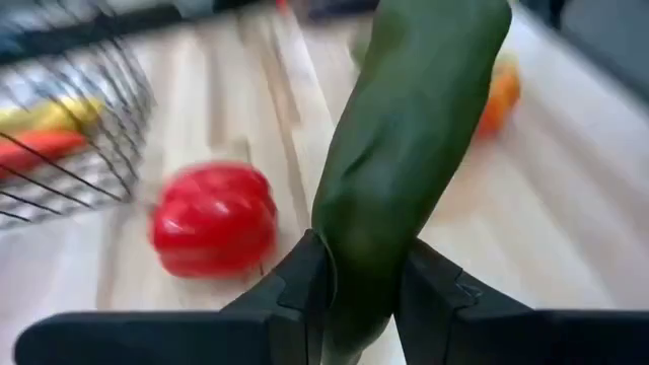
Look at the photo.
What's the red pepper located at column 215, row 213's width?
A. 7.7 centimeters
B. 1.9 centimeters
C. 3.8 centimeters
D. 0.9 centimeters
A.
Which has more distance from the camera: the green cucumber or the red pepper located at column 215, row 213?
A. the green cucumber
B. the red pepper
B.
